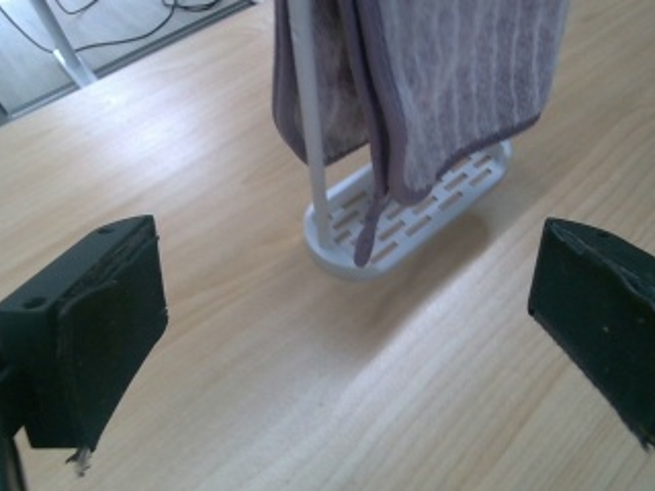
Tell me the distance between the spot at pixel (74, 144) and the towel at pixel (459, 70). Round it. 32 centimeters
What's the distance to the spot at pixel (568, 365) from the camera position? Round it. 24 centimeters
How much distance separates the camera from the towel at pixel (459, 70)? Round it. 21 centimeters
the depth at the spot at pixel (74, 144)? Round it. 37 centimeters
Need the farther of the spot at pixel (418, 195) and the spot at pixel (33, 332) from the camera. the spot at pixel (418, 195)
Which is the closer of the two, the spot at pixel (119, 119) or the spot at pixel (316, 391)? the spot at pixel (316, 391)
